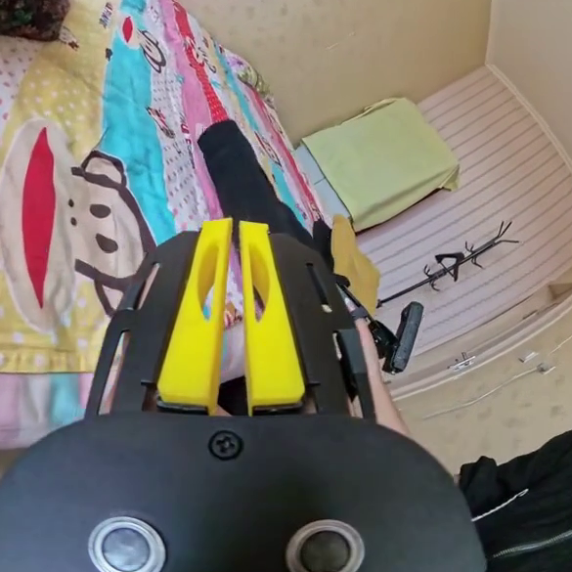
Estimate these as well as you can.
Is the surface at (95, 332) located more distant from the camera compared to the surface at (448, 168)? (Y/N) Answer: N
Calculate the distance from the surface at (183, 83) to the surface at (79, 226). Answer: 70.6cm
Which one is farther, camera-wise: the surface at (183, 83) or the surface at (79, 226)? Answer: I think the surface at (183, 83).
